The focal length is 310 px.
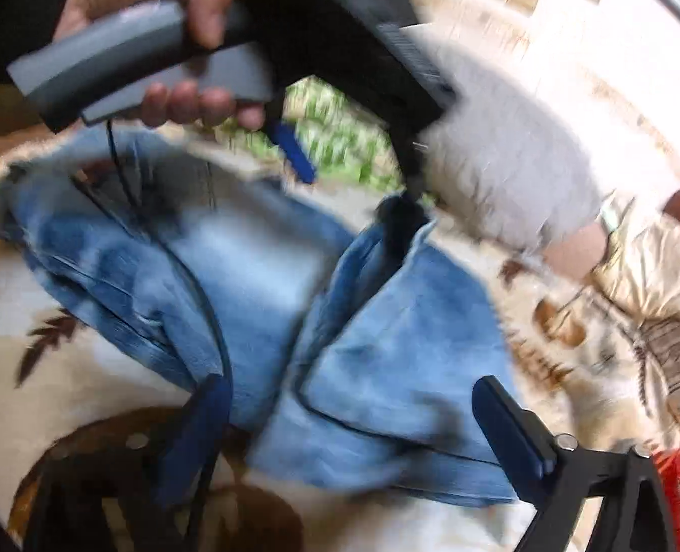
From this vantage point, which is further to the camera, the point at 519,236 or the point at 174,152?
the point at 519,236

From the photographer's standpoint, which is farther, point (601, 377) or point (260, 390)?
point (601, 377)

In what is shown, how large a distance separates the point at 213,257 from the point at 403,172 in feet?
0.42

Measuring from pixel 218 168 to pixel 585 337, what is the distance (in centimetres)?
51.2

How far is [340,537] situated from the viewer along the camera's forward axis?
3.92 inches

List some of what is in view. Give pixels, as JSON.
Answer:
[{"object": "crumpled cream cloth", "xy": [655, 265]}]

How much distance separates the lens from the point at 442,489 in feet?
0.37

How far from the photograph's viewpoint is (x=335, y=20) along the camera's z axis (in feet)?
0.33

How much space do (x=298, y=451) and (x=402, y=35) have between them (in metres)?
0.18

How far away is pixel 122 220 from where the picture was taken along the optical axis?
0.558 feet

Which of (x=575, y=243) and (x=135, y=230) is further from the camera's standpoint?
(x=575, y=243)

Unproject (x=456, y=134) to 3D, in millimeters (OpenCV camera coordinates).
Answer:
(199, -245, 468)

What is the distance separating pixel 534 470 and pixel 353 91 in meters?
0.17

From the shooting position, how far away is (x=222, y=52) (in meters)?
0.10

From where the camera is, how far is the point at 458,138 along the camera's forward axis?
0.47 metres

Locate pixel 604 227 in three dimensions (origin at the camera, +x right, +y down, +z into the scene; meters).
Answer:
(0.626, -0.122, 0.530)

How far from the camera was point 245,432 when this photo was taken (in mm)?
128

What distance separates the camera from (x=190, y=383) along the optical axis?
135 mm
